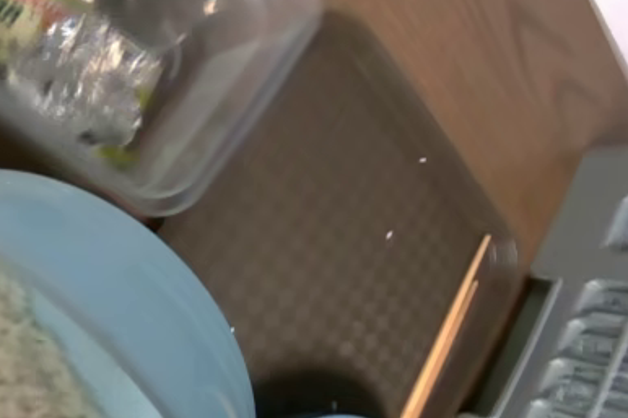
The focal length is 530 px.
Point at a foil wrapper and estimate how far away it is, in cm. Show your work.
Position in the image: (83, 74)
Edge pixels: (56, 121), (119, 32)
Span in the image = √((119 - 56)² + (121 - 32)²) = 109 px
Real span ≈ 6.0 cm
Distance from the camera = focal length × real span / span in the image = 530 × 6.0 / 109 = 29.2 cm
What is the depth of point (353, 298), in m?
0.39
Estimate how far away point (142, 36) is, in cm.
29.2
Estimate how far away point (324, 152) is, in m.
0.37
